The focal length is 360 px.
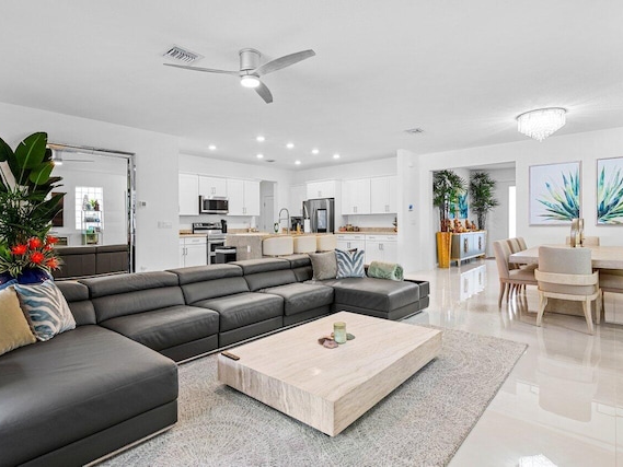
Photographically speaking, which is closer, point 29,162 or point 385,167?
point 29,162

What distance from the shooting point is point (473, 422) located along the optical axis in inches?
82.4

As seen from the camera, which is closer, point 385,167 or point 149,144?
point 149,144

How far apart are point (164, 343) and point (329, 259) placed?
2441 millimetres

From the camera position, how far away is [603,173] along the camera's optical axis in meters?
5.93

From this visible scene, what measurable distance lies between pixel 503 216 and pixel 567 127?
5.24 meters

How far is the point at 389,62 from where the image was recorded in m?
3.36

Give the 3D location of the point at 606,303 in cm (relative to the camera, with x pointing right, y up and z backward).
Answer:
(404, -96, -500)

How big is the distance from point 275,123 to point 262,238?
5.79 feet

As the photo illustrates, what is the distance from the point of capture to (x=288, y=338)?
2.68 meters

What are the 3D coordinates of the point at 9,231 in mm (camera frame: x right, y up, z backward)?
(-2971, 21, -3442)

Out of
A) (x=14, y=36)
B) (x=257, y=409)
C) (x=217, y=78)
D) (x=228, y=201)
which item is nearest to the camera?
(x=257, y=409)

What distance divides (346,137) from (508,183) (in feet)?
21.2

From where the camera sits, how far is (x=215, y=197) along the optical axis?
8.06 meters

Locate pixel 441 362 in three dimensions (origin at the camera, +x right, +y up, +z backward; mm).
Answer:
(1059, -1053, -2938)

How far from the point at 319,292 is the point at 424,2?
280cm

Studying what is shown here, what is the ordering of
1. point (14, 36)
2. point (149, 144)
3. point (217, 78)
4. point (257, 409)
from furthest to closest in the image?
point (149, 144) → point (217, 78) → point (14, 36) → point (257, 409)

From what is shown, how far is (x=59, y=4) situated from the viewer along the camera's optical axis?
2.40 m

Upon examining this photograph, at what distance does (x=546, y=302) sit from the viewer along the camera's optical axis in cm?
429

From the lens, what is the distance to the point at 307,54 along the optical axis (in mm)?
2612

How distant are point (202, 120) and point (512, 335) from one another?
4777 mm

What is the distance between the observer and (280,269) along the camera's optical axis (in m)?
4.44

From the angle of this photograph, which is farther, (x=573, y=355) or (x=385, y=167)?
(x=385, y=167)
